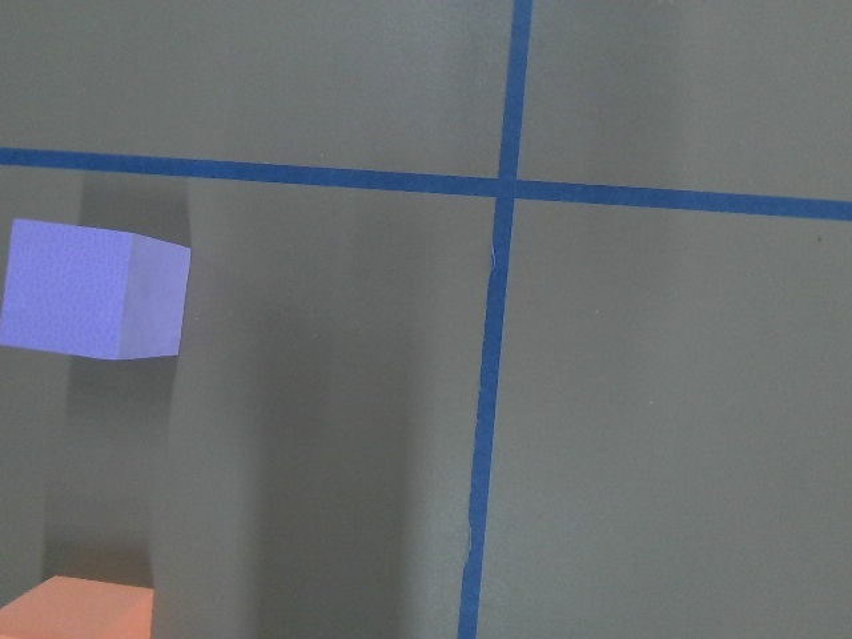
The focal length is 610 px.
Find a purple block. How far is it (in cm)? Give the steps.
Position in the image: (99, 293)
Endpoints: (87, 355), (102, 230)
Size in the image = sqrt((102 - 87)^2 + (355 - 230)^2) = 126 px
Actual size ≈ 5.9 cm
Depth = focal length * actual size / size in the image = 610 * 5.9 / 126 = 28.6 cm
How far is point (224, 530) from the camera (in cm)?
34.5
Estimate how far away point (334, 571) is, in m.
0.339
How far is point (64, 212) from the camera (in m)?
0.352
